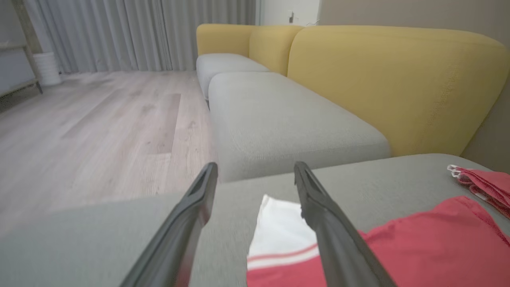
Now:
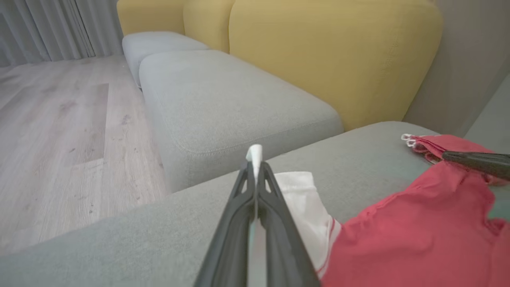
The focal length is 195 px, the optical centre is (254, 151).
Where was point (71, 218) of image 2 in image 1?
[141, 195]
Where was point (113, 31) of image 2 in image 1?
[190, 50]
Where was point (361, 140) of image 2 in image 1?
[405, 165]
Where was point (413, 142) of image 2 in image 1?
[458, 173]
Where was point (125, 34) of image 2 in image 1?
[200, 54]
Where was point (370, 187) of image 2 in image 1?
[405, 204]
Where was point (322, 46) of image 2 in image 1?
[377, 75]
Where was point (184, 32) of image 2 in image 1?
[248, 55]
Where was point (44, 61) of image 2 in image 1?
[133, 70]
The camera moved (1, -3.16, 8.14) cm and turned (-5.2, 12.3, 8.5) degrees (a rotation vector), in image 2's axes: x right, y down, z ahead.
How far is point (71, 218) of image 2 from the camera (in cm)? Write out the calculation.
In image 1: (141, 195)
Lens distortion: too large to triangulate
Depth ≈ 65.2 cm
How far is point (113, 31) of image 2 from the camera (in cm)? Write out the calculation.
In image 1: (190, 50)
Lens distortion: too large to triangulate
Depth ≈ 252.4 cm
